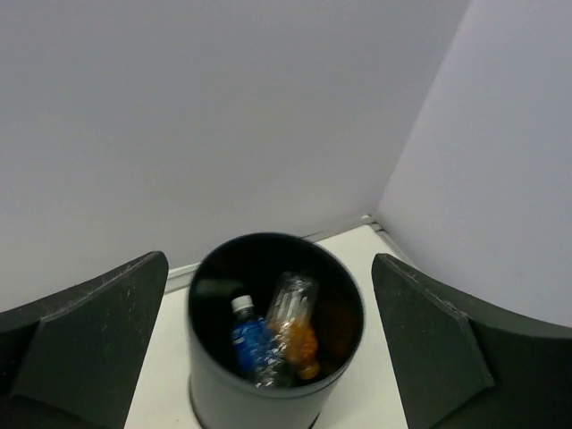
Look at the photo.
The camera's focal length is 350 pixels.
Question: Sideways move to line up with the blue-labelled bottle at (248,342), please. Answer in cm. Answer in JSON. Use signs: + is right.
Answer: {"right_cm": -4.6}

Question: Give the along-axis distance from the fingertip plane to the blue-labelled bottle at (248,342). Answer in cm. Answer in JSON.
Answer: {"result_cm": 11.0}

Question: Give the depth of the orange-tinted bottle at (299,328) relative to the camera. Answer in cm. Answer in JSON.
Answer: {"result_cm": 52.9}

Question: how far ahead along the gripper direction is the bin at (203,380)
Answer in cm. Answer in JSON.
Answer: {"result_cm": 3.4}

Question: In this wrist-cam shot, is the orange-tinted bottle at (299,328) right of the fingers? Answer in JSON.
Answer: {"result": true}

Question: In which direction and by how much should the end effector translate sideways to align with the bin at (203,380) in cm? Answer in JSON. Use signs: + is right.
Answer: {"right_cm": -9.0}

